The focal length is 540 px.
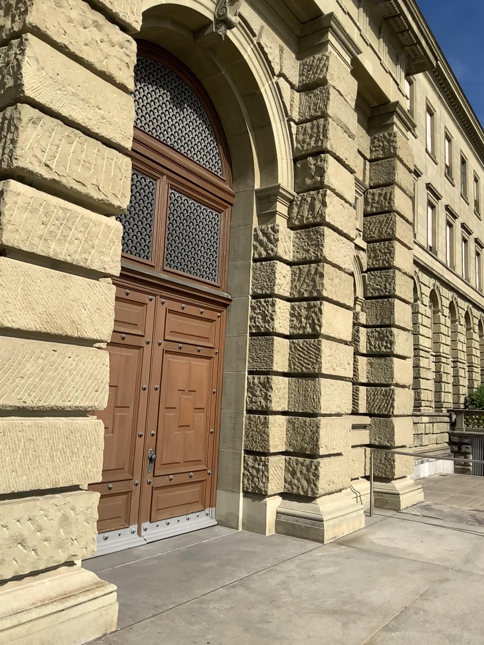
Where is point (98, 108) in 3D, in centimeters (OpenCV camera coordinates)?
(-106, -154, 398)

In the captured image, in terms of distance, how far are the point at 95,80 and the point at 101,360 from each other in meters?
2.08

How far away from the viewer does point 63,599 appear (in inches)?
138

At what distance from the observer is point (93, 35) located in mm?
4051

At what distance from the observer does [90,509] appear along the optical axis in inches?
149

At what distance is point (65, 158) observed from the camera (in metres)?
3.72

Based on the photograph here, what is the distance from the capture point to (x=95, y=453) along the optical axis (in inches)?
153

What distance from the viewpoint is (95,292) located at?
3949mm

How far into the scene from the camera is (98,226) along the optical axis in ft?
12.9

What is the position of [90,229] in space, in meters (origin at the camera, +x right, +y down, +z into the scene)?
(-1.09, -0.63, 3.90)

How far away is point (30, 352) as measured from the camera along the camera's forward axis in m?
3.50

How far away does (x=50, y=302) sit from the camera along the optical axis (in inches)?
143

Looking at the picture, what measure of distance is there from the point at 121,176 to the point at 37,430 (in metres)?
1.94

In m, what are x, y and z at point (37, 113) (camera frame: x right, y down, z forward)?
(-1.35, -1.35, 3.57)
